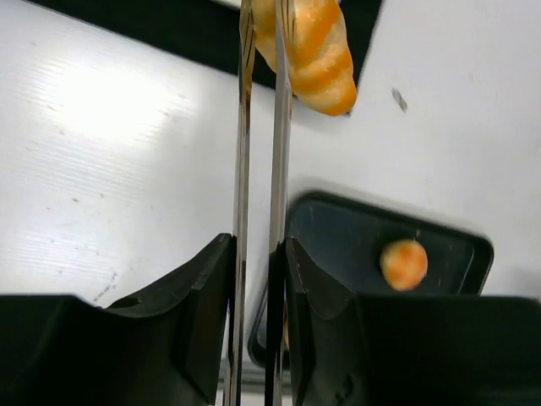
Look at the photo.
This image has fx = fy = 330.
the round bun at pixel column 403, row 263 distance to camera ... 43 cm
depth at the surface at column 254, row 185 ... 39 cm
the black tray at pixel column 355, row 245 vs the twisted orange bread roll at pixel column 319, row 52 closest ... The twisted orange bread roll
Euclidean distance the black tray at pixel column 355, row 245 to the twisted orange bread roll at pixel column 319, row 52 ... 28 cm
